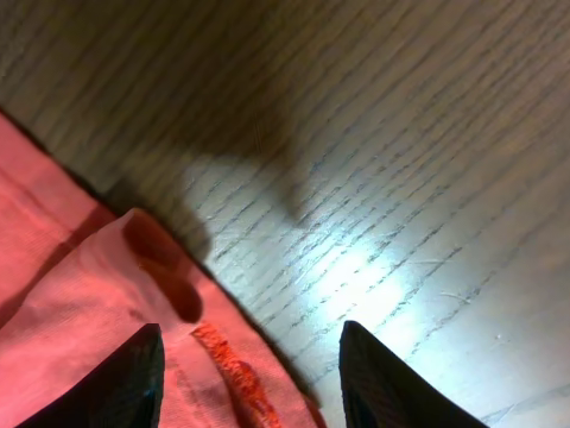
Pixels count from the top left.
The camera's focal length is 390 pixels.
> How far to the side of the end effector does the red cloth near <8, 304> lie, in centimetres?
left: 8.0 cm
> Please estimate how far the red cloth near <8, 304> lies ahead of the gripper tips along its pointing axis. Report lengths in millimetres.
about 30 mm
